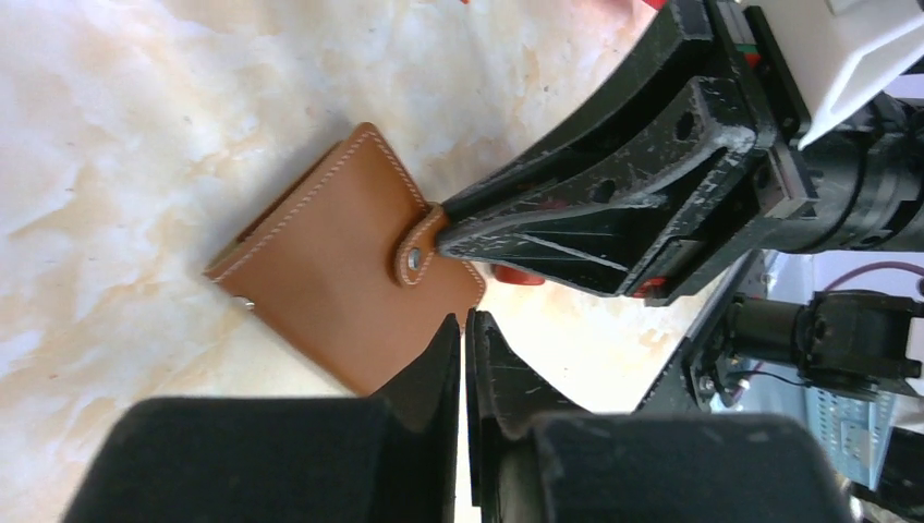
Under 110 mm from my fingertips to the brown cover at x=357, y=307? yes
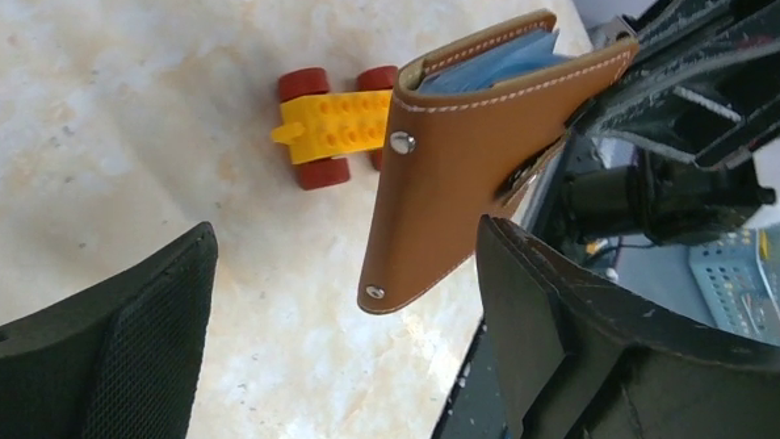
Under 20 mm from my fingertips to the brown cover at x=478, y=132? no
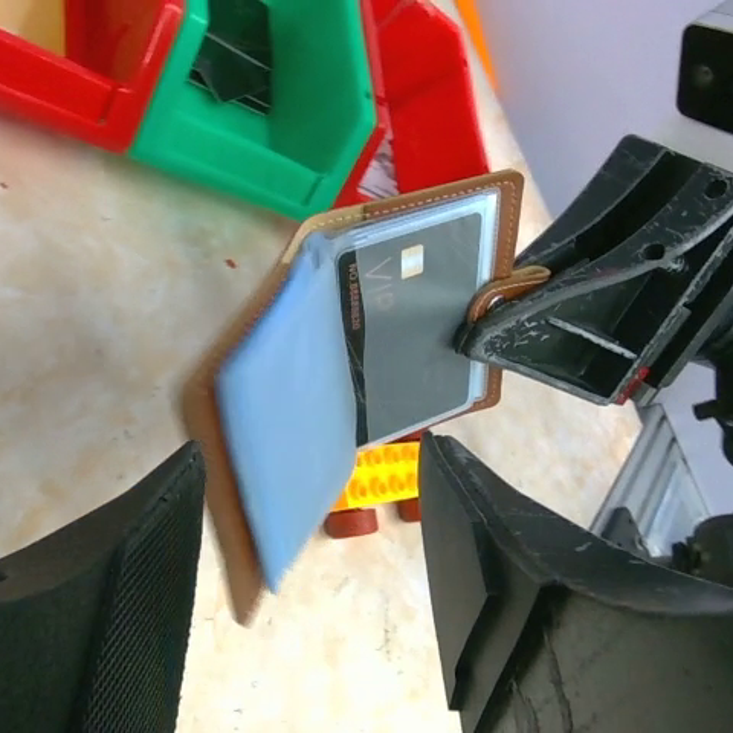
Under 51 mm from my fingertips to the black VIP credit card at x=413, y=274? no
